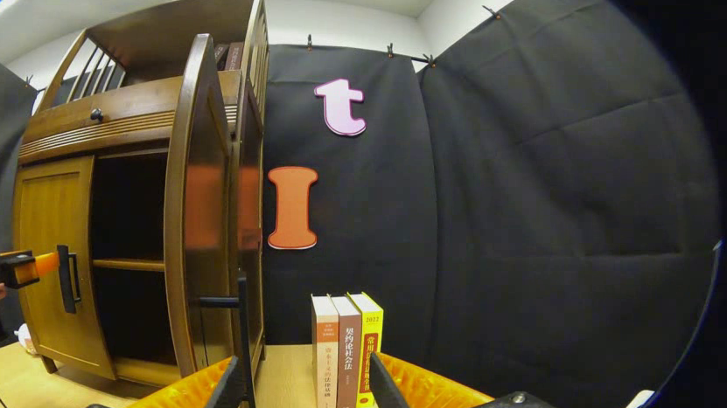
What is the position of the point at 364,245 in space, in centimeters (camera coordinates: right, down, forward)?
(0.6, 17.2, 100.6)

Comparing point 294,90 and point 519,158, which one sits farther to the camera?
point 294,90

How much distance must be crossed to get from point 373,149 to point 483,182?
0.43 m

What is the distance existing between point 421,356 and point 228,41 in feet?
4.98

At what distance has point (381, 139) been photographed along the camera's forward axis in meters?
1.09

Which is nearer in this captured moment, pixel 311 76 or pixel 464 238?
pixel 464 238

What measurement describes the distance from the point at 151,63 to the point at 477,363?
1737 millimetres

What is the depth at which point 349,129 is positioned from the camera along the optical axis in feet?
3.48

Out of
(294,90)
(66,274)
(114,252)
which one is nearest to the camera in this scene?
(66,274)

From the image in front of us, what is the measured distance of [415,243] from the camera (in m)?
1.04

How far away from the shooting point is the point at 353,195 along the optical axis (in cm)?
102.5

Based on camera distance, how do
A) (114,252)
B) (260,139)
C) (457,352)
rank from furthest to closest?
1. (457,352)
2. (260,139)
3. (114,252)

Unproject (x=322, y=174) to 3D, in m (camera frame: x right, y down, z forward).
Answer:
(-0.147, -0.124, 1.010)

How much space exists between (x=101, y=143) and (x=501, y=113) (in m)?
1.10

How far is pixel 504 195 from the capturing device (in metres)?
0.83

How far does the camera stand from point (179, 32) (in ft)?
1.98

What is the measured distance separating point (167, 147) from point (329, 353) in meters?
0.53

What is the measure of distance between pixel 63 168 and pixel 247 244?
458 mm

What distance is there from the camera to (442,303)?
99.2 cm

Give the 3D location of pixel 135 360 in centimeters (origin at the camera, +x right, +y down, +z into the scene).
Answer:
(-47.1, 38.4, 35.6)

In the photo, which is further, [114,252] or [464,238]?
[464,238]

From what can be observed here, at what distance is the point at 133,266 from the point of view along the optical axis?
0.34 meters

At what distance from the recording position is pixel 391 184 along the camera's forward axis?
106.1 cm
